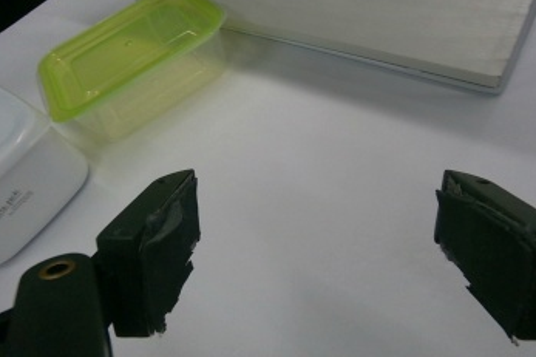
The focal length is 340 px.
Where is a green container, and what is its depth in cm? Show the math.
Pixel: (127, 59)
Endpoints: (49, 115), (223, 15)
Size in pixels = sqrt((223 - 49)^2 + (115 - 15)^2) = 201 px
True size: about 14.7 cm
Distance from the camera = focal length * true size / size in pixels = 340 * 14.7 / 201 = 24.9 cm
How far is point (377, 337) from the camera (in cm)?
16.5
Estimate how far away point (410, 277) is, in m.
0.177
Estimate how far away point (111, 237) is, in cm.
6.5
